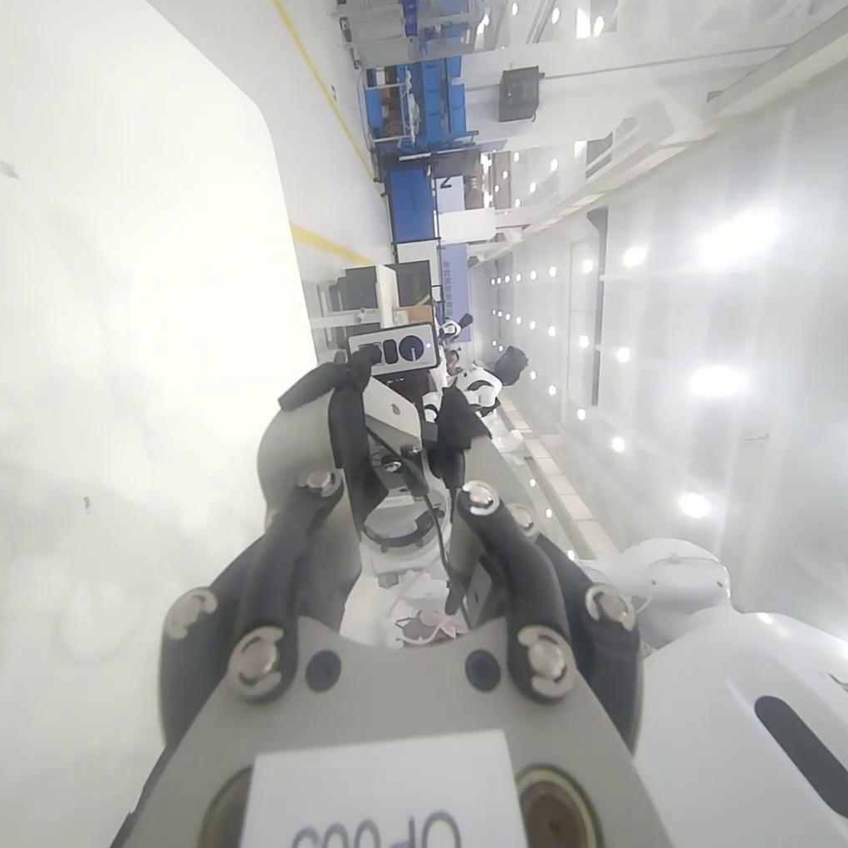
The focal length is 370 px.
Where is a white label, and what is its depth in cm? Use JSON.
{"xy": [445, 791], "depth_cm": 4.7}
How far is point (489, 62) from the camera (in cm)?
438.6
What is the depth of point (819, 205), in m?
3.30
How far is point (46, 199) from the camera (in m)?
0.24
